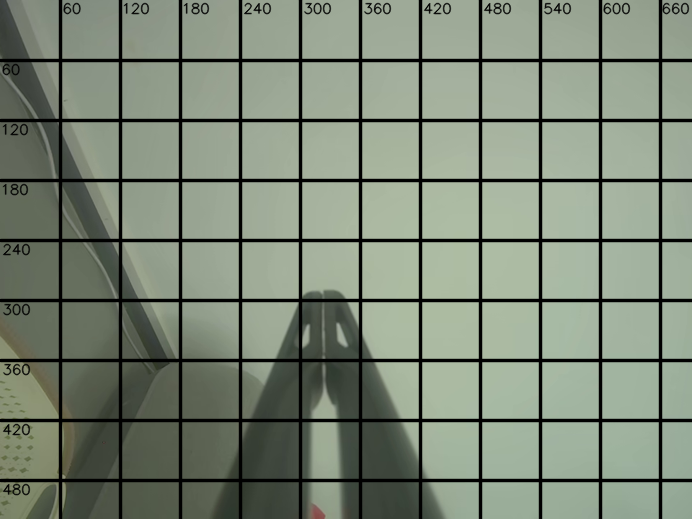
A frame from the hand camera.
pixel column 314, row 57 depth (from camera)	20.6 in
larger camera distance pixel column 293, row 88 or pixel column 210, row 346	pixel column 210, row 346
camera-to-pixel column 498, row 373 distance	33.6 in
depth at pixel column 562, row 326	30.3 in
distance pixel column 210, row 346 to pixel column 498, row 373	28.1 in
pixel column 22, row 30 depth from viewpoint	19.2 in
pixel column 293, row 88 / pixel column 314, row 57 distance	2.2 in
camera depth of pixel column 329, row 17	19.6 in
